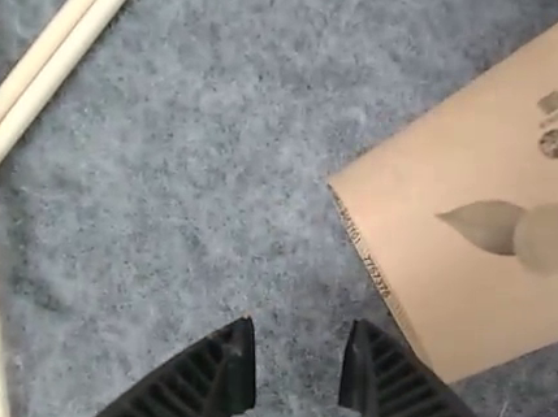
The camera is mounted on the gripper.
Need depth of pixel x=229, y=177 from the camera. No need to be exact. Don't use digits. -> sixteen centimetres
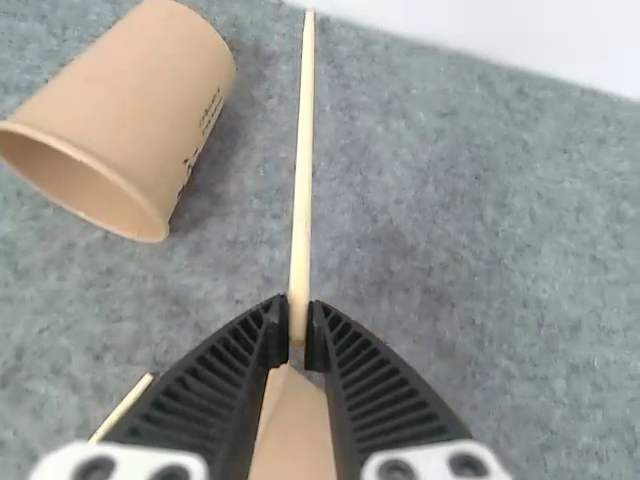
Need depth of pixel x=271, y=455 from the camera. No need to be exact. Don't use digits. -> fourteen centimetres
